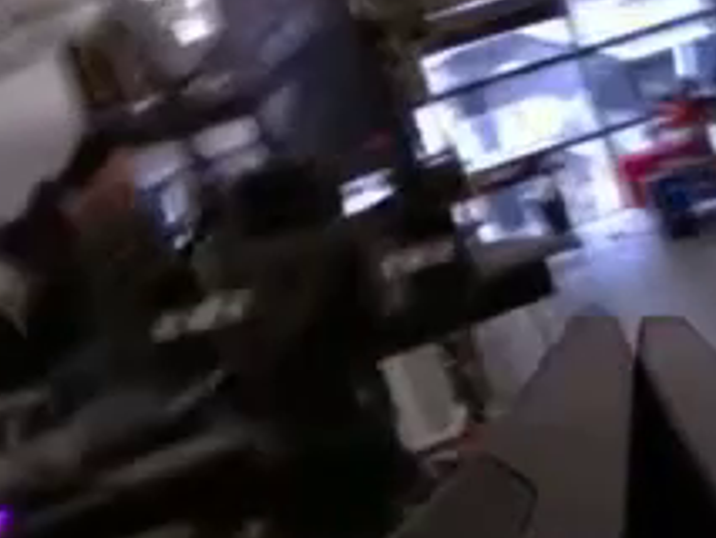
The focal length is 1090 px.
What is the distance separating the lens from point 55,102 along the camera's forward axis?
4971 mm

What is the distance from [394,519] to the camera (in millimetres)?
756

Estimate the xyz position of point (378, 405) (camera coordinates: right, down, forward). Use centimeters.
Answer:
(1.6, 8.9, 73.6)

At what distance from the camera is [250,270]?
0.653 m

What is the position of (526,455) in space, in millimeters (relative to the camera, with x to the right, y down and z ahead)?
(12, 13, 75)

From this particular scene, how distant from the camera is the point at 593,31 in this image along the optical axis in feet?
16.664

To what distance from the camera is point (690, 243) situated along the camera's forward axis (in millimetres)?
5143

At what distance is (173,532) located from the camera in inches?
43.46

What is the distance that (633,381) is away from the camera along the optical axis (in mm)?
89

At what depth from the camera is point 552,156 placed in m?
5.122

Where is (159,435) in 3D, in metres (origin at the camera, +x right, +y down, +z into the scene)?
(-0.200, 0.170, 1.193)

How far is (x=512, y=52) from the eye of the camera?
202.56 inches
